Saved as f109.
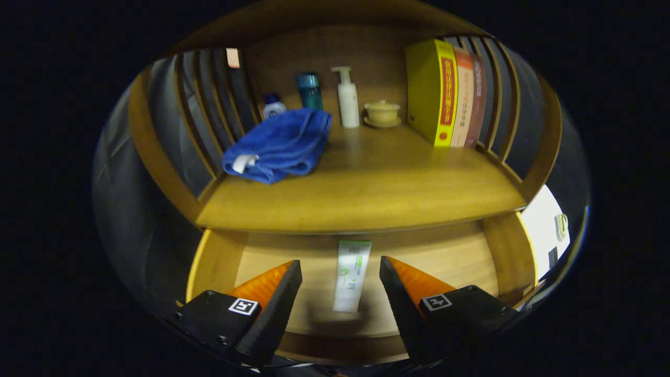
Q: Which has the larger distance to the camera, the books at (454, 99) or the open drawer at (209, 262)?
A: The books.
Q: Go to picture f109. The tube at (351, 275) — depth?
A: 237mm.
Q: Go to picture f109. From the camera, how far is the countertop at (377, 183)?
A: 234mm.
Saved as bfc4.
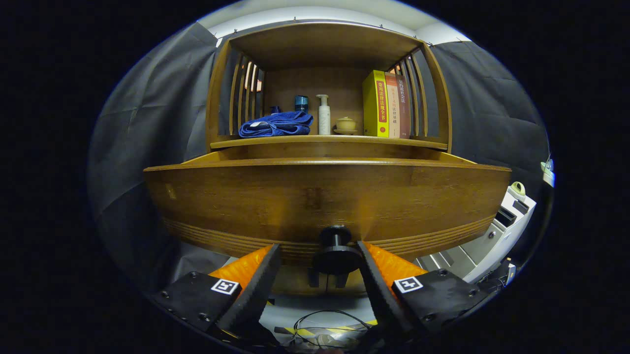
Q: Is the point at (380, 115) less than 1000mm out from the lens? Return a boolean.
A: True
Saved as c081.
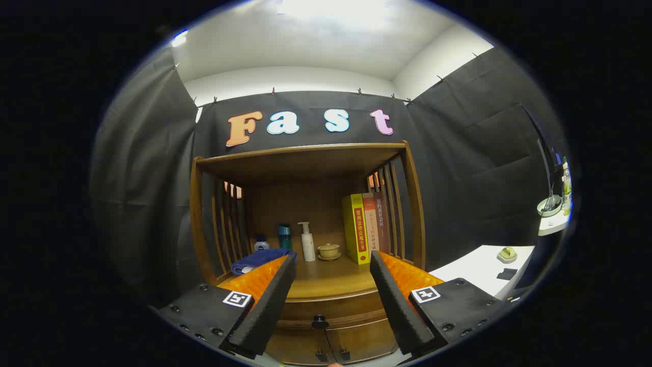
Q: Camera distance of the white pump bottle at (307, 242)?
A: 680mm.
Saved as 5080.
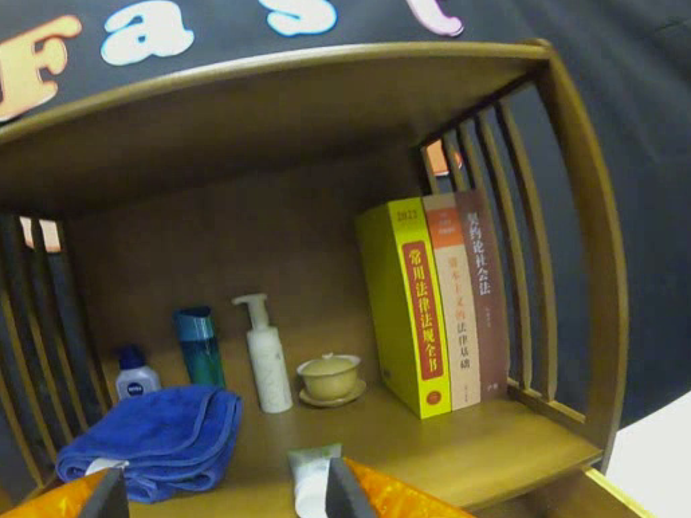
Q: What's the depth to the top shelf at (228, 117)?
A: 370mm.
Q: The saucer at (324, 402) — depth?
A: 606mm.
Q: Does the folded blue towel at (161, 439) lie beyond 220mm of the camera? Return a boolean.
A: True
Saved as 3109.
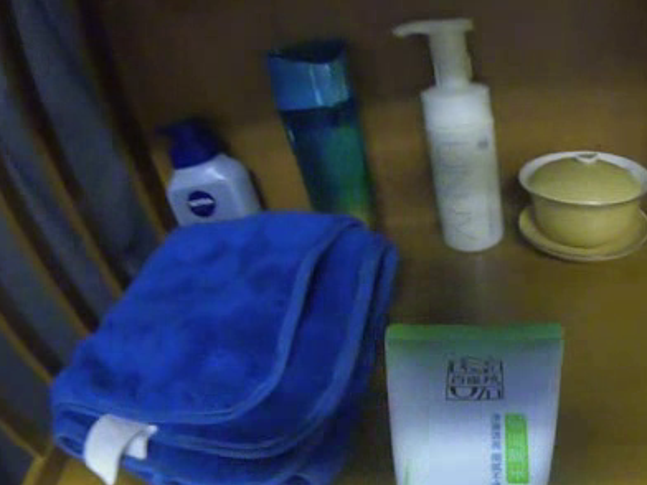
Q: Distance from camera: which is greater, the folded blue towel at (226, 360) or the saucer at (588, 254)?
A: The saucer.
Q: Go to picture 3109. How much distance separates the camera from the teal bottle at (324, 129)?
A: 375mm.
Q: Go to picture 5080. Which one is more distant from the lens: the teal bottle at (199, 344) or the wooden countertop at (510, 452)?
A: The teal bottle.
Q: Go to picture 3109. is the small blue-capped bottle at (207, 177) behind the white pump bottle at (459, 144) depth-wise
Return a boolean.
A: True
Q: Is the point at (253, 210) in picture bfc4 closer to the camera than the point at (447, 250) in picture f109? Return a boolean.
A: True
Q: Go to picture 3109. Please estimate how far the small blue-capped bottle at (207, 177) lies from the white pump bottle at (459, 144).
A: 193mm.
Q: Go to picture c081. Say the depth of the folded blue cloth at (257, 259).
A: 483mm.
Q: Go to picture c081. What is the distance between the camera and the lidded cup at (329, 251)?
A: 644mm.
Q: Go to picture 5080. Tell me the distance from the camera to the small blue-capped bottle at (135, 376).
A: 569mm.
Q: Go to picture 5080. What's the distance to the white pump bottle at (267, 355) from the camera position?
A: 604mm.
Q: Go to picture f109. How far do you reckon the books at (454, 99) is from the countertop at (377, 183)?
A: 266mm.
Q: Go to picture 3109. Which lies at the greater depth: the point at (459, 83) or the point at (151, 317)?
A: The point at (459, 83).
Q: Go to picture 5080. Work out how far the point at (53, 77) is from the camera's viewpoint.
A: 906mm.
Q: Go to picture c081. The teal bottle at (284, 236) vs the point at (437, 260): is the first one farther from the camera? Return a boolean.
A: False
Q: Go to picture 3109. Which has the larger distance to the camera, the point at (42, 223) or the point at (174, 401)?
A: The point at (42, 223).
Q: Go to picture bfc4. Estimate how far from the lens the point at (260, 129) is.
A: 410mm.
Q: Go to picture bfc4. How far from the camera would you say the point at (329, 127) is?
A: 632mm.
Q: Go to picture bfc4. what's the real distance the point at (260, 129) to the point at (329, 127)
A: 316mm.
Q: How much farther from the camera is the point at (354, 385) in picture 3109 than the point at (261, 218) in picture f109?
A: 57mm.
